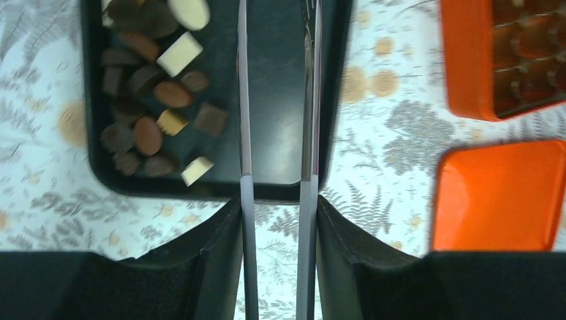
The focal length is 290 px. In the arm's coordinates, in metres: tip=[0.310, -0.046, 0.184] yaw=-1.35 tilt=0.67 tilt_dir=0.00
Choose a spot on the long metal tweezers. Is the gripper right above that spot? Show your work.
Long metal tweezers: at (246, 180)
Going straight down, the gripper lands at: (255, 145)
Error right in the picture ≈ -0.018 m
Error up in the picture ≈ 0.016 m, ignoring height (the point only appears below the landing spot because of the viewpoint)
Picture right, in the arm's axes = (cos(yaw), sin(yaw)) = (cos(-1.35), sin(-1.35)) = (0.219, -0.976)
Picture up, in the arm's axes = (-sin(yaw), cos(yaw)) = (0.976, 0.219)
Move = error right × picture right + error up × picture up = -0.018 × (0.219, -0.976) + 0.016 × (0.976, 0.219) = (0.012, 0.021) m
New position = tip + move = (0.310, -0.046) + (0.012, 0.021) = (0.322, -0.025) m
Length of the move = √(0.012² + 0.021²) = 0.024 m
Lined up (within 0.02 m)? 0.024 ≥ 0.02, so no
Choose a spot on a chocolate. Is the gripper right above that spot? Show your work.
Chocolate: at (171, 95)
Going straight down, the gripper lands at: (255, 145)
Error right in the picture ≈ -0.081 m
Error up in the picture ≈ 0.054 m
Picture right, in the arm's axes = (cos(yaw), sin(yaw)) = (cos(-1.35), sin(-1.35)) = (0.219, -0.976)
Picture up, in the arm's axes = (-sin(yaw), cos(yaw)) = (0.976, 0.219)
Move = error right × picture right + error up × picture up = -0.081 × (0.219, -0.976) + 0.054 × (0.976, 0.219) = (0.035, 0.091) m
New position = tip + move = (0.310, -0.046) + (0.035, 0.091) = (0.345, 0.045) m
Length of the move = √(0.035² + 0.091²) = 0.097 m
Lined up (within 0.02 m)? 0.097 ≥ 0.02, so no
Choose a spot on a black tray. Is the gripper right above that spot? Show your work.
Black tray: at (275, 25)
Going straight down, the gripper lands at: (255, 145)
Error right in the picture ≈ 0.022 m
Error up in the picture ≈ 0.123 m
Picture right, in the arm's axes = (cos(yaw), sin(yaw)) = (cos(-1.35), sin(-1.35)) = (0.219, -0.976)
Picture up, in the arm's axes = (-sin(yaw), cos(yaw)) = (0.976, 0.219)
Move = error right × picture right + error up × picture up = 0.022 × (0.219, -0.976) + 0.123 × (0.976, 0.219) = (0.125, 0.005) m
New position = tip + move = (0.310, -0.046) + (0.125, 0.005) = (0.435, -0.041) m
Length of the move = √(0.125² + 0.005²) = 0.125 m
Lined up (within 0.02 m)? 0.125 ≥ 0.02, so no
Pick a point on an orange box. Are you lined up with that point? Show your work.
Orange box: at (504, 33)
Going straight down, the gripper lands at: (255, 145)
Error right in the picture ≈ 0.246 m
Error up in the picture ≈ 0.116 m
Picture right, in the arm's axes = (cos(yaw), sin(yaw)) = (cos(-1.35), sin(-1.35)) = (0.219, -0.976)
Picture up, in the arm's axes = (-sin(yaw), cos(yaw)) = (0.976, 0.219)
Move = error right × picture right + error up × picture up = 0.246 × (0.219, -0.976) + 0.116 × (0.976, 0.219) = (0.167, -0.215) m
New position = tip + move = (0.310, -0.046) + (0.167, -0.215) = (0.477, -0.261) m
Length of the move = √(0.167² + (-0.215)²) = 0.272 m
Lined up (within 0.02 m)? 0.272 ≥ 0.02, so no
